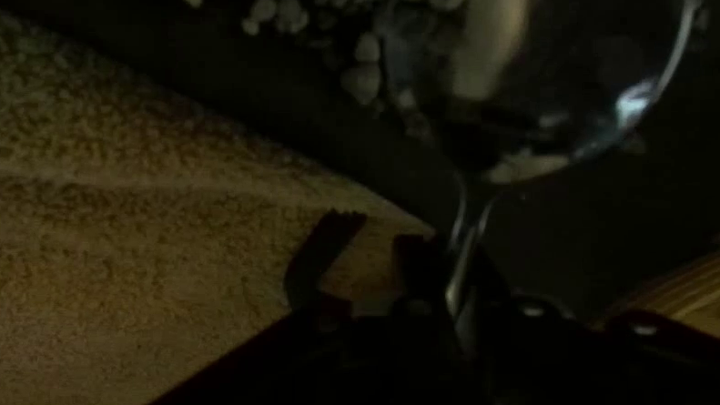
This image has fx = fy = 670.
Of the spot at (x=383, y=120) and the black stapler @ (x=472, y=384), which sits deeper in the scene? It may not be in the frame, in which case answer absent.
absent
